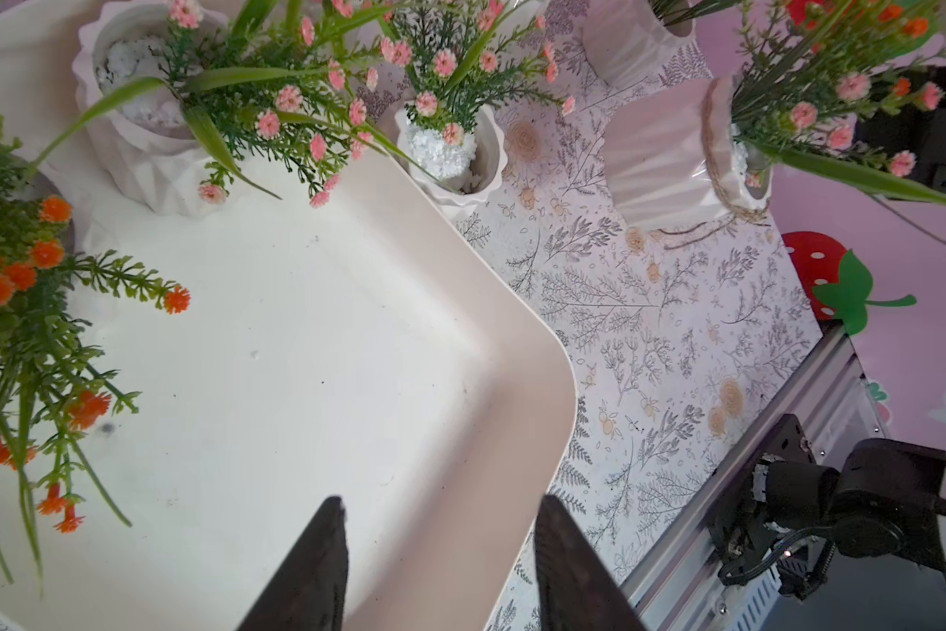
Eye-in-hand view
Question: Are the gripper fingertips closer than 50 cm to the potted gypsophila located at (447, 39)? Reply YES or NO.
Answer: YES.

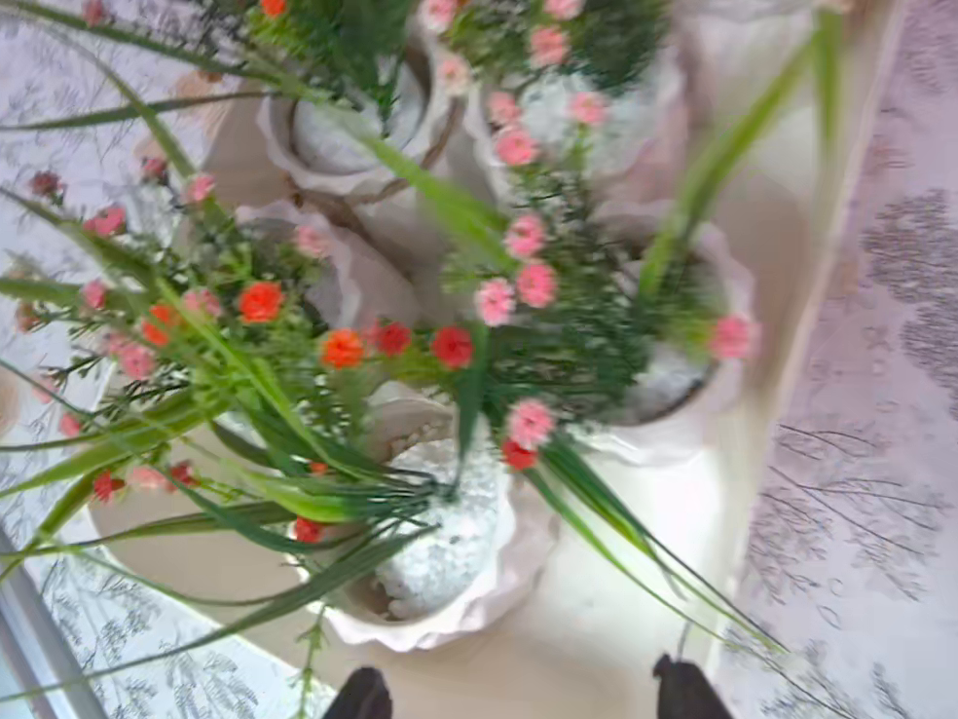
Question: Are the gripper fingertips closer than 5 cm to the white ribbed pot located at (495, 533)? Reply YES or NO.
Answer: NO.

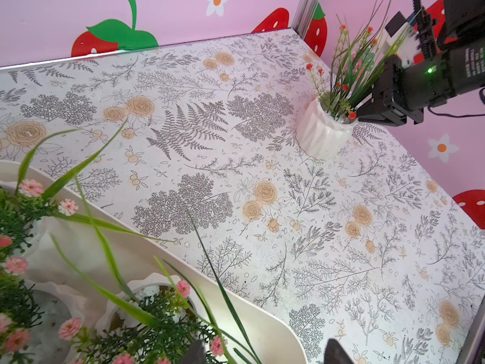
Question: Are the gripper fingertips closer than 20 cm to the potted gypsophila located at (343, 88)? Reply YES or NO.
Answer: NO.

